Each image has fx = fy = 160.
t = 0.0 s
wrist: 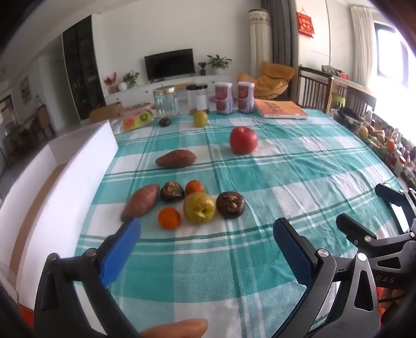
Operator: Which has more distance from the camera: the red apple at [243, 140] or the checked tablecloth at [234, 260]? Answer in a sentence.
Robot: Between the checked tablecloth at [234, 260] and the red apple at [243, 140], the object deeper in the scene is the red apple.
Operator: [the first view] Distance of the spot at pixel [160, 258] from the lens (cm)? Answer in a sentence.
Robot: Judging by eye, the spot at pixel [160, 258] is 19.8 cm from the camera.
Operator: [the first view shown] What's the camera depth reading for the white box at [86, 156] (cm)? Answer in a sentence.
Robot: Relative to the camera, the white box at [86, 156] sits at a depth of 27.7 cm.
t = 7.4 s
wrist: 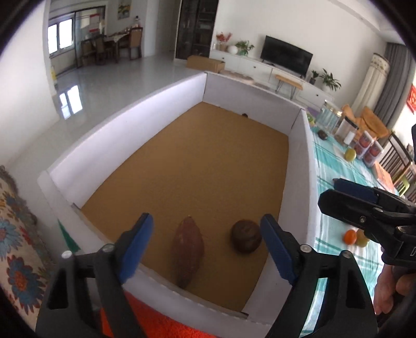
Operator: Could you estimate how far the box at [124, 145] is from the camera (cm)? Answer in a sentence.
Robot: The camera sees the box at [124, 145] at a depth of 24.8 cm.
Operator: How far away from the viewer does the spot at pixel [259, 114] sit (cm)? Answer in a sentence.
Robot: Relative to the camera, the spot at pixel [259, 114] sits at a depth of 40.3 cm.
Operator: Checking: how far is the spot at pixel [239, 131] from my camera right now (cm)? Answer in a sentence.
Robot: In this image, the depth of the spot at pixel [239, 131] is roughly 37.1 cm.
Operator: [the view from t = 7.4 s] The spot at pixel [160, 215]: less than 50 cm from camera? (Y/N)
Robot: Y
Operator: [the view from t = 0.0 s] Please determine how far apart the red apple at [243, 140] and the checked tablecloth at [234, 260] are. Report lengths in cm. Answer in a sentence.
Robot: As the crow flies, the red apple at [243, 140] to the checked tablecloth at [234, 260] is 24.4 cm.
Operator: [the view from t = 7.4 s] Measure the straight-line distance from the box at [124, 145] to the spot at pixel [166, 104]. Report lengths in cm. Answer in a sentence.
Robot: Between the box at [124, 145] and the spot at pixel [166, 104], the distance is 12.4 cm.
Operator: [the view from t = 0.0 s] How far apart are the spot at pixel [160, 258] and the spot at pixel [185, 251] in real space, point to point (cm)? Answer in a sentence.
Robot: The segment joining the spot at pixel [160, 258] and the spot at pixel [185, 251] has a length of 3.8 cm.
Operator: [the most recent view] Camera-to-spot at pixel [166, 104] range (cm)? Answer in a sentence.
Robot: The distance from the camera to the spot at pixel [166, 104] is 30.4 cm.
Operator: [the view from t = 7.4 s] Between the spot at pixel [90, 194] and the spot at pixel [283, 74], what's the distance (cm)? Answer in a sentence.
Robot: Between the spot at pixel [90, 194] and the spot at pixel [283, 74], the distance is 289.5 cm.
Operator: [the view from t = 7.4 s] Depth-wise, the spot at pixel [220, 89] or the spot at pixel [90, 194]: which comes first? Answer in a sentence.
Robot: Between the spot at pixel [90, 194] and the spot at pixel [220, 89], the nearer to the camera turns out to be the spot at pixel [90, 194].
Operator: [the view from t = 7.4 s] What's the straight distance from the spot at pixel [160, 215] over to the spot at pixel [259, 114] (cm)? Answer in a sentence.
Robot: The actual distance between the spot at pixel [160, 215] and the spot at pixel [259, 114] is close to 35.8 cm.
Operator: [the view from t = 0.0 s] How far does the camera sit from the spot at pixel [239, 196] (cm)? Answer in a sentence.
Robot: Seen from the camera, the spot at pixel [239, 196] lies at a depth of 24.7 cm.
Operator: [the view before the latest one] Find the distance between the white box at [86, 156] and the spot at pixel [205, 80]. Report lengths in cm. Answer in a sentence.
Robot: A straight line from the white box at [86, 156] to the spot at pixel [205, 80] would be 268.0 cm long.
